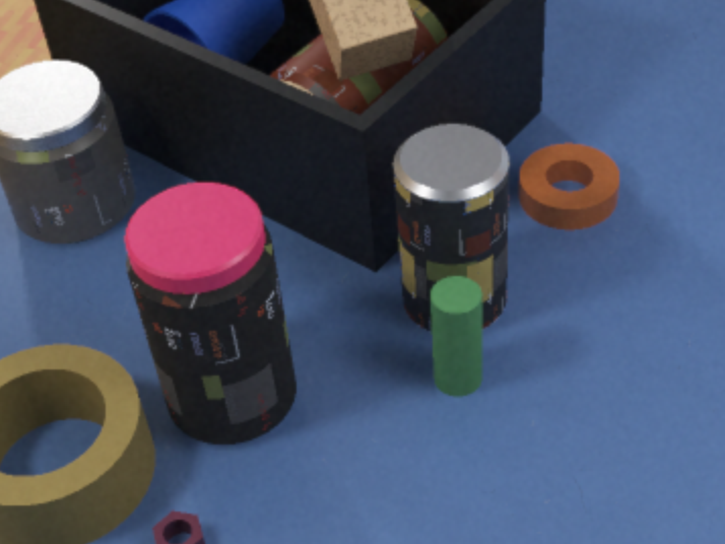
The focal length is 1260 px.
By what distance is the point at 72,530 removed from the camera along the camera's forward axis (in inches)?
27.11

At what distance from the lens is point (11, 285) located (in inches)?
33.48

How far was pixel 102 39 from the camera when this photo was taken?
0.872 meters

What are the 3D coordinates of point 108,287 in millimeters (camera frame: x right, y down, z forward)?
(-170, 10, 842)

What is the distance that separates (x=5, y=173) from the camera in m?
0.834

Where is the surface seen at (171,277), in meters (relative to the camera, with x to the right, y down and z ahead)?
(-0.097, 0.003, 0.642)

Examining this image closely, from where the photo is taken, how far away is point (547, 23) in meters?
1.014

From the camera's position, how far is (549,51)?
988mm

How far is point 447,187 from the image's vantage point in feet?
2.315

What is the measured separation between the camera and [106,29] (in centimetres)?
86.0

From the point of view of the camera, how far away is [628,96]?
94.3 centimetres

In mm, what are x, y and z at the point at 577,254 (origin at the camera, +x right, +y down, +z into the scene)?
(141, -11, 833)
